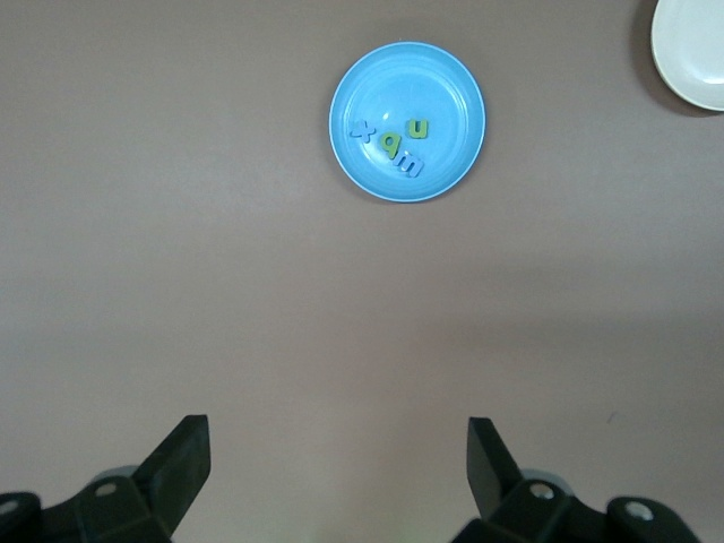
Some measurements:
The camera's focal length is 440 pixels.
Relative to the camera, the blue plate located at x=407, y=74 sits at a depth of 56.6 cm.
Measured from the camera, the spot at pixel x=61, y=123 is 60.9 cm away.
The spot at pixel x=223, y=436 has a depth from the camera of 66.4 cm.
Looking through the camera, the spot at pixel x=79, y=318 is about 64.9 cm away.
